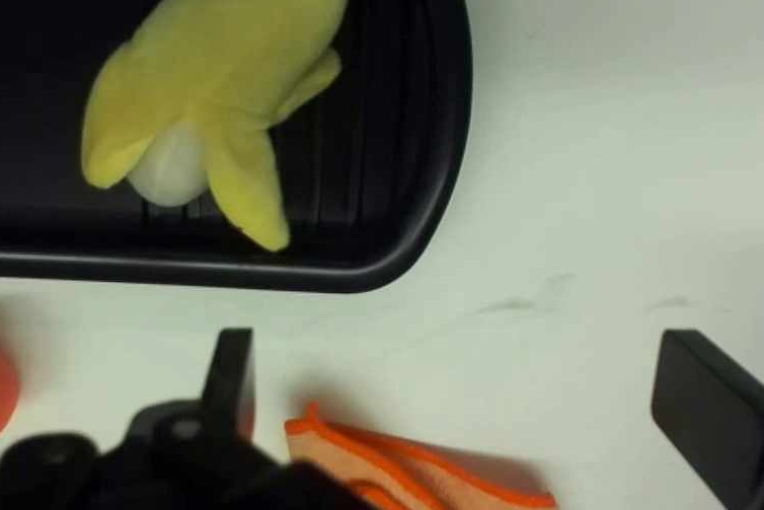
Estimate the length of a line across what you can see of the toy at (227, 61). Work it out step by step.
Real size: about 7.6 cm
Edge pixels: (134, 34), (325, 90)
Size in pixels = sqrt((325 - 134)^2 + (90 - 34)^2) = 199 px
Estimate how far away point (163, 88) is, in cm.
25.7
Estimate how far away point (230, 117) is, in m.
0.258
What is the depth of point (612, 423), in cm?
33.9
